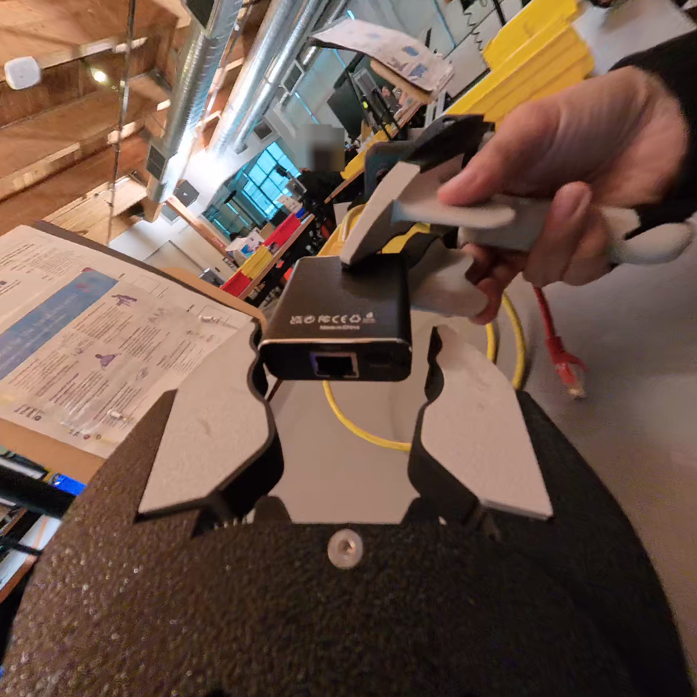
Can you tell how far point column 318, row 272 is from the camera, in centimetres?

~12.6 centimeters

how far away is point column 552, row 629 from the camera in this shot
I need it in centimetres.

~4.1 centimeters

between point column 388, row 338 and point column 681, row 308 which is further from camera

point column 681, row 308

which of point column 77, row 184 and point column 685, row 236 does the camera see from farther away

point column 77, row 184

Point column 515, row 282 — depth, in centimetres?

~29.6 centimeters

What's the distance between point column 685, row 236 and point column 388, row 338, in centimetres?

~14.6 centimeters

